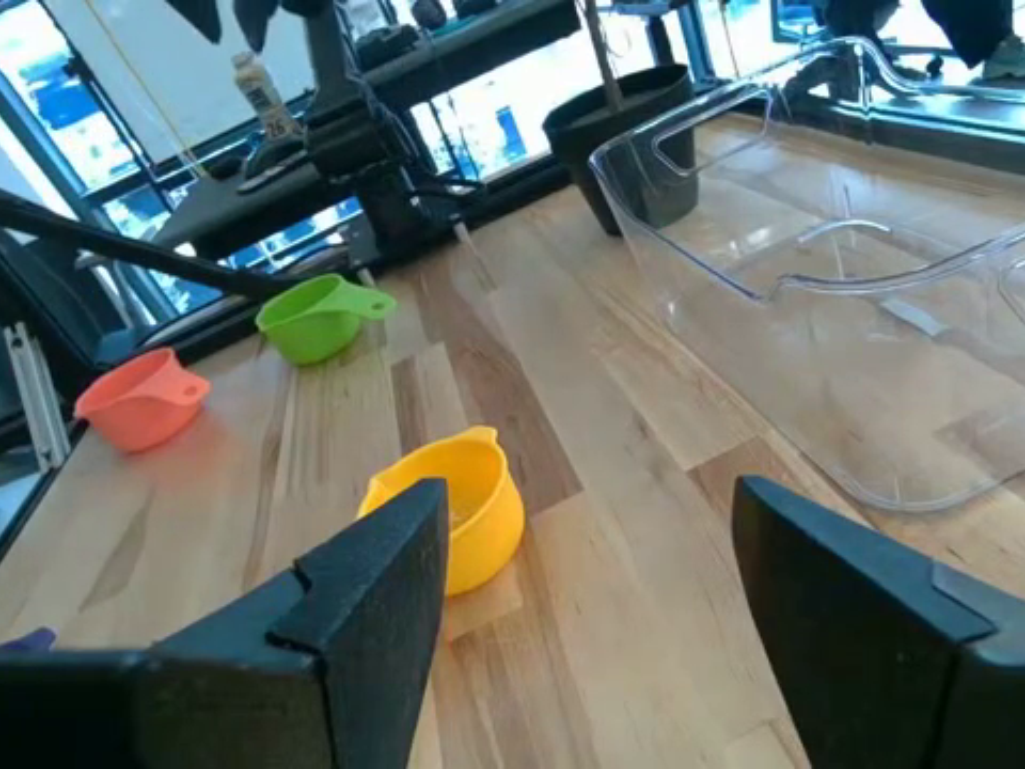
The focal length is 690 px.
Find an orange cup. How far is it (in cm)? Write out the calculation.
Position in the image: (139, 404)
Endpoints: (104, 438), (178, 364)
Apparent size = √((178 − 104)² + (438 − 364)²) = 105 px
Actual size ≈ 8.3 cm
Depth = focal length × actual size ÷ apparent size = 690 × 8.3 ÷ 105 = 54.5 cm
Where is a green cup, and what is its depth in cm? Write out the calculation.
Position in the image: (310, 319)
Endpoints: (272, 342), (375, 290)
Apparent size = √((375 − 272)² + (342 − 290)²) = 115 px
Actual size ≈ 9.6 cm
Depth = focal length × actual size ÷ apparent size = 690 × 9.6 ÷ 115 = 57.6 cm
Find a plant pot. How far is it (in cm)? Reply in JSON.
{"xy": [586, 127], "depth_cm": 49.9}
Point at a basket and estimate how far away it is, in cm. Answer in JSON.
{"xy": [970, 255], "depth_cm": 18.4}
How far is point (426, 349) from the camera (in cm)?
52.7
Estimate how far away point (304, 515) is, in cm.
40.3
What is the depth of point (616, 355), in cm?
41.9
